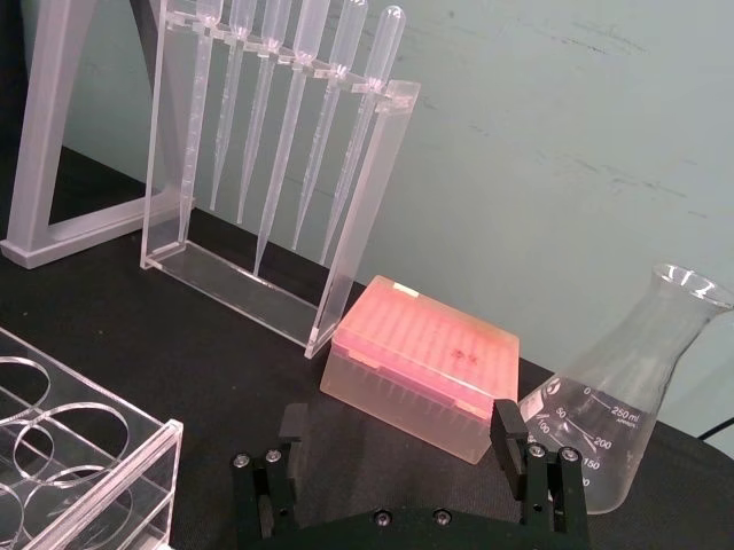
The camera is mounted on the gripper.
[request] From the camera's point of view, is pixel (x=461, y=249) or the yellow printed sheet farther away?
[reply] I don't see the yellow printed sheet anywhere in the frame.
[request] Do you see a flask anywhere? Yes or no?
[reply] yes
[request] Which is further off, the pink box or pixel (x=598, y=111)?
[reply] pixel (x=598, y=111)
